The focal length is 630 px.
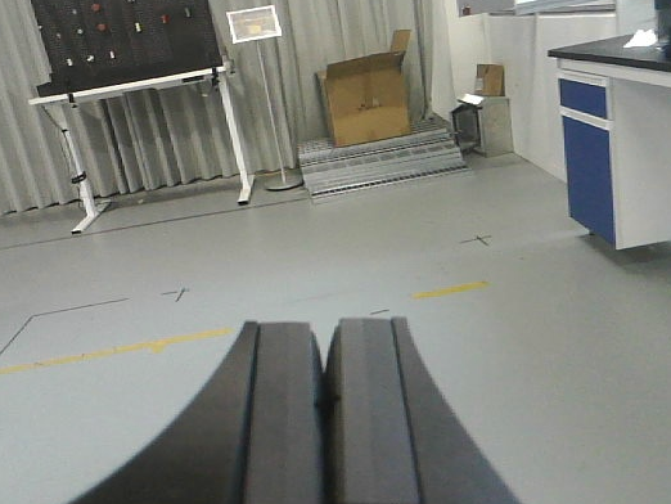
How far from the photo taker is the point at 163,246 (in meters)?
3.35

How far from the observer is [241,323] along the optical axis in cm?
232.9

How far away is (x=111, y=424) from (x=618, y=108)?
1.82 metres

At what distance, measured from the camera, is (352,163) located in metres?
3.81

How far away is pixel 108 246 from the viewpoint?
11.490 ft

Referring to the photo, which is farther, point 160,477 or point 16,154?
point 16,154

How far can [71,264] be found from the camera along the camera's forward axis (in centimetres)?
330.6

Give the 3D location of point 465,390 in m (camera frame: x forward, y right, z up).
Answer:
(1.747, 0.348, -0.367)

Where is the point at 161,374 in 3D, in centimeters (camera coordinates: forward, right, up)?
(208.1, -56.0, -39.3)

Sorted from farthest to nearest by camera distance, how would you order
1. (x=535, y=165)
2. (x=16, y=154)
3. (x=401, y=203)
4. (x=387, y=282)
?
1. (x=16, y=154)
2. (x=535, y=165)
3. (x=401, y=203)
4. (x=387, y=282)

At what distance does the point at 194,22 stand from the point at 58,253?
150.3 centimetres

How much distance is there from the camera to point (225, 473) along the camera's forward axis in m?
0.08

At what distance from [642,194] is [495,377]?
867mm

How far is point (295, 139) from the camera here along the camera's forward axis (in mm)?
4484

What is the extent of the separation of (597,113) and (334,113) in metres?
1.99

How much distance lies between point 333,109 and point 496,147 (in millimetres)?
1055

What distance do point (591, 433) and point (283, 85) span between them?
3374 mm

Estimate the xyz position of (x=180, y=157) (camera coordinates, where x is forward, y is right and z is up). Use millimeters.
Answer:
(4415, -1087, 664)

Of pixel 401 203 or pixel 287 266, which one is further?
pixel 401 203

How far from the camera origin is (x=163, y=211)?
4.01 metres

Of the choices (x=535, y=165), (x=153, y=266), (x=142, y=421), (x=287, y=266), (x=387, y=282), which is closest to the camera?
(x=142, y=421)

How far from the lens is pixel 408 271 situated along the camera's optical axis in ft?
8.31

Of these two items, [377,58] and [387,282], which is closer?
[387,282]
